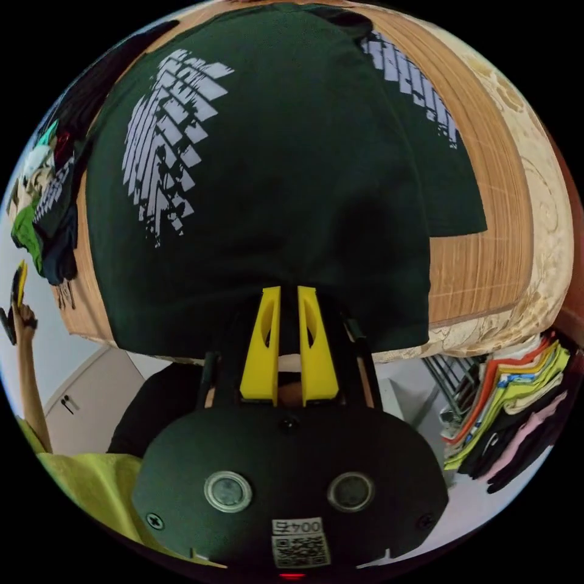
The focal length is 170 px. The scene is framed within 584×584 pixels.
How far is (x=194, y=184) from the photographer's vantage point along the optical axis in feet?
0.566

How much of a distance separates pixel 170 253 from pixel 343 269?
0.805ft

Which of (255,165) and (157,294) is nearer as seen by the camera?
(255,165)

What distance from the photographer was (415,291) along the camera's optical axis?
6.85 inches

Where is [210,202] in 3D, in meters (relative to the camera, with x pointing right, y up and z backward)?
(-0.103, 0.117, -0.180)

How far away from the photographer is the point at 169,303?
0.241m

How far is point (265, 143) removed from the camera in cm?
14.8

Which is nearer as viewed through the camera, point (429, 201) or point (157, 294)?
point (429, 201)

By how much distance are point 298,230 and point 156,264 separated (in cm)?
23.3

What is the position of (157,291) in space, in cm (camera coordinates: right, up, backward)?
(-23.2, 0.8, -23.7)

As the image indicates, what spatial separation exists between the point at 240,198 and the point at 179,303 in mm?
185

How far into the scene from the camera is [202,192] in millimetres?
176

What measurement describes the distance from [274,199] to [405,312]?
0.209 metres

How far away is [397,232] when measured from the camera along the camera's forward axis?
16.2cm

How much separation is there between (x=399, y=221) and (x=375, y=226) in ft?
0.099

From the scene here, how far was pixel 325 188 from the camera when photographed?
160 millimetres

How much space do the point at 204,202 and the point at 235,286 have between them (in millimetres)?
118

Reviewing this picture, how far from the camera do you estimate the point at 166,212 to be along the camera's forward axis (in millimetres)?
190

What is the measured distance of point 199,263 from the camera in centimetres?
21.0

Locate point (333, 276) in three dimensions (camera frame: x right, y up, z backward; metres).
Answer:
(0.047, 0.022, -0.193)
